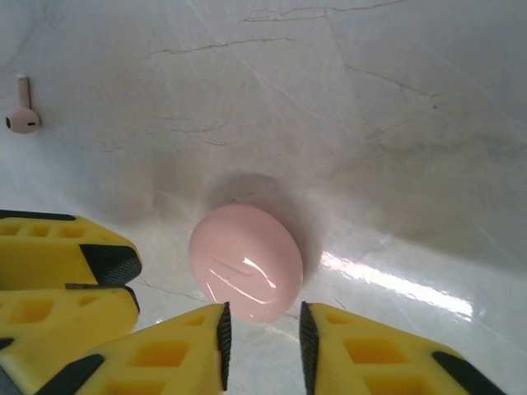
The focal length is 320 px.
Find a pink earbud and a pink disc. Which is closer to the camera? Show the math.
Pink earbud: at (22, 119), depth ≈ 18.5 cm
Pink disc: at (245, 259), depth ≈ 11.8 cm
Depths: 11.8 < 18.5
Closer to the camera: pink disc
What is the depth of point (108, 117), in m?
0.161
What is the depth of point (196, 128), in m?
0.136
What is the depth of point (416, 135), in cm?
9.5
